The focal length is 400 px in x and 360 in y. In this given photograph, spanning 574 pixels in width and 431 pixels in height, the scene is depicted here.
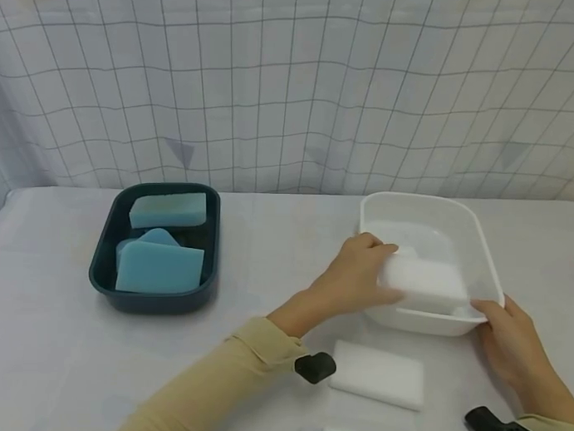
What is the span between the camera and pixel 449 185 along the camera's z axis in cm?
77.5

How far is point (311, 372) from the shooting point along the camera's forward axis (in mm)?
390

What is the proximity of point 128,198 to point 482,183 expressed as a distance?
0.623 metres

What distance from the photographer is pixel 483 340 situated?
1.702ft

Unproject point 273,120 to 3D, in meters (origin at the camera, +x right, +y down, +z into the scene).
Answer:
(-0.025, -0.173, 0.680)

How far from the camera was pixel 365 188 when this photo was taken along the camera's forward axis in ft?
2.529

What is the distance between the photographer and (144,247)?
476mm

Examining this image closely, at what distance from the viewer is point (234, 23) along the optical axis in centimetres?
55.7

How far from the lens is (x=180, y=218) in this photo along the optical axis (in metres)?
0.531

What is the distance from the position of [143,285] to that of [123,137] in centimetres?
32.9

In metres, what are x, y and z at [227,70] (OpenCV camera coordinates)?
(-0.090, -0.235, 0.603)

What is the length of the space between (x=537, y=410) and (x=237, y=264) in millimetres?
388

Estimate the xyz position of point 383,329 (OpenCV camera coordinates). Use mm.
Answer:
(125, 165, 533)

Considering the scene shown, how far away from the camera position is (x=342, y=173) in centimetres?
75.5

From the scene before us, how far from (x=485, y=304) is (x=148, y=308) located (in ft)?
1.333

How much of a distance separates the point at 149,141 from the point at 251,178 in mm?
198

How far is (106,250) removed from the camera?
0.496 metres
